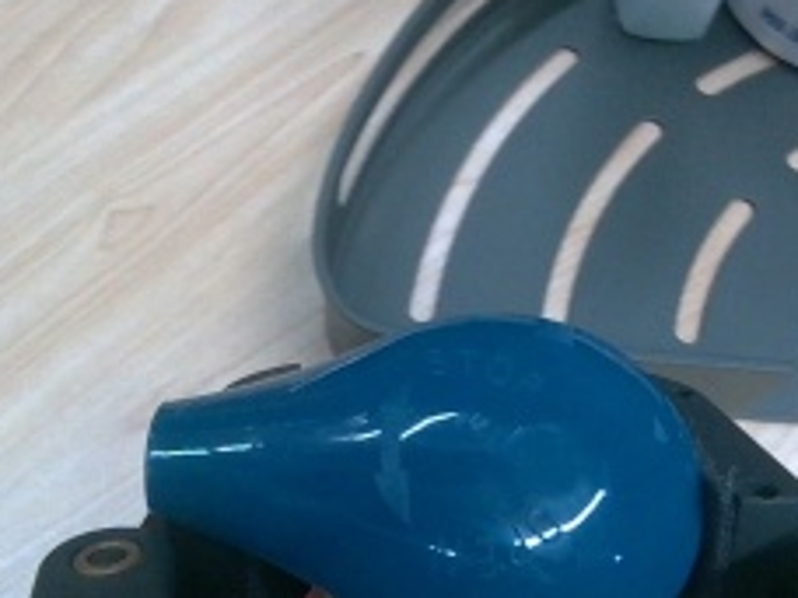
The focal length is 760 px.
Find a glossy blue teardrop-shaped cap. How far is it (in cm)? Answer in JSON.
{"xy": [453, 473], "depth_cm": 7.6}
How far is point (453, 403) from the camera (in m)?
0.078
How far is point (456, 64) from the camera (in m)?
0.261
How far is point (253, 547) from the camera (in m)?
0.081
